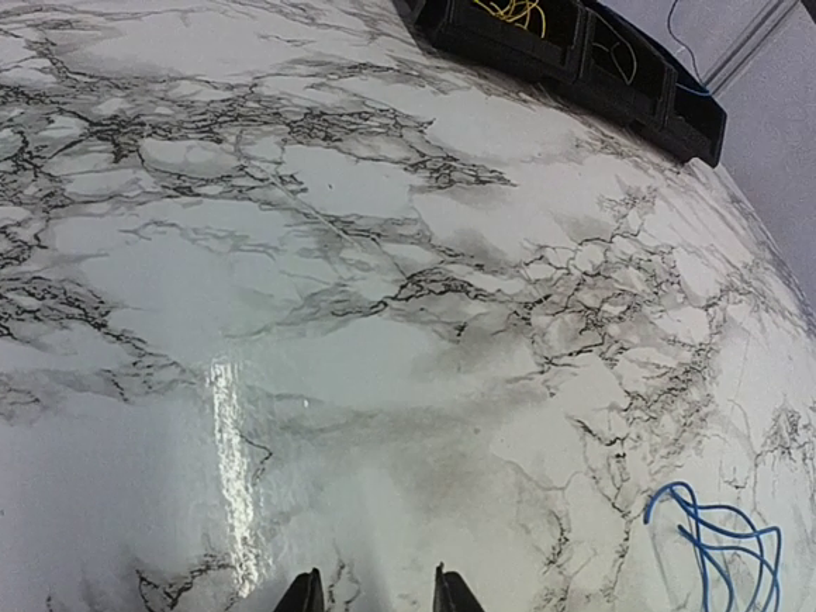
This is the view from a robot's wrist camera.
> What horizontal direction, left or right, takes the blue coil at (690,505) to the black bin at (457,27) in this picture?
Left
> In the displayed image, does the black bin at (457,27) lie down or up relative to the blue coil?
Up
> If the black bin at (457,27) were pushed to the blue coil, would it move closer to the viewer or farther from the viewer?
Closer
